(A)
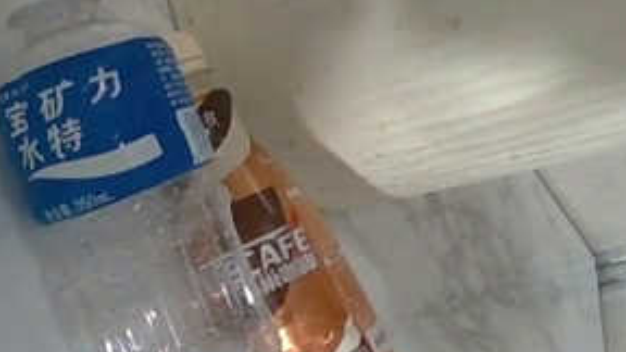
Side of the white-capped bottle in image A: left.
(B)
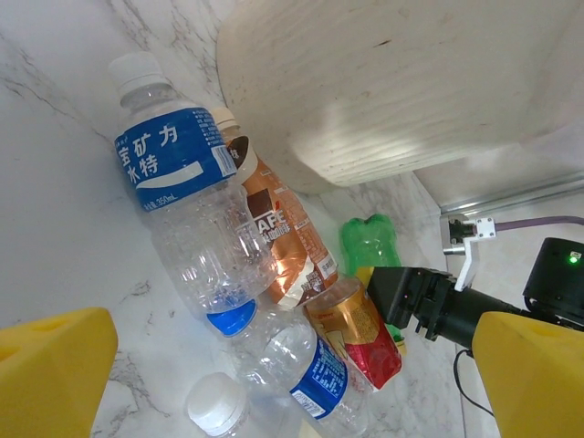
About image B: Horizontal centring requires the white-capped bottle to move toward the right.
